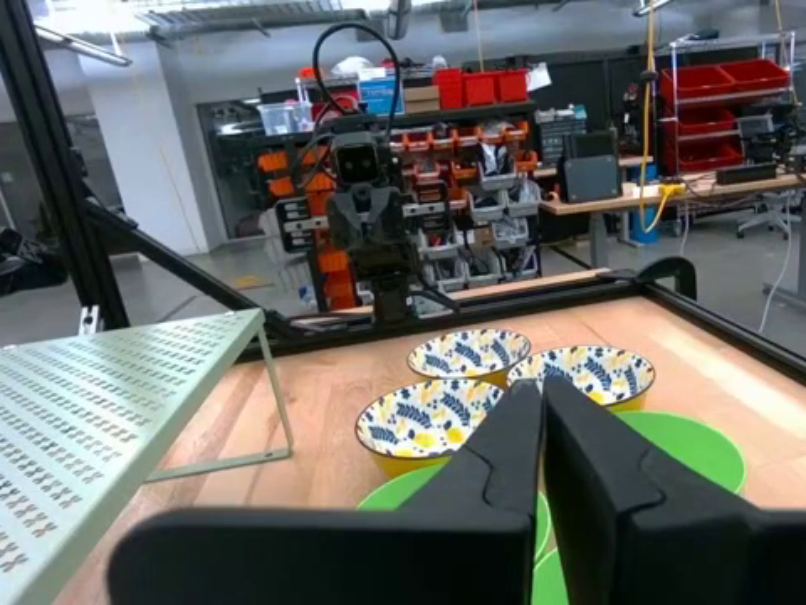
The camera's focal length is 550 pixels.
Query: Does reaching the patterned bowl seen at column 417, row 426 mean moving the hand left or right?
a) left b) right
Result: a
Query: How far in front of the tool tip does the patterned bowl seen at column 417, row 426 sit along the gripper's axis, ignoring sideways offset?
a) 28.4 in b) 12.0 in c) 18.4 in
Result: b
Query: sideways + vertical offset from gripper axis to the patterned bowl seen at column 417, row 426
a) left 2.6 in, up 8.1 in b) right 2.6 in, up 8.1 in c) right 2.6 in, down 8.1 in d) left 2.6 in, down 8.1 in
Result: d
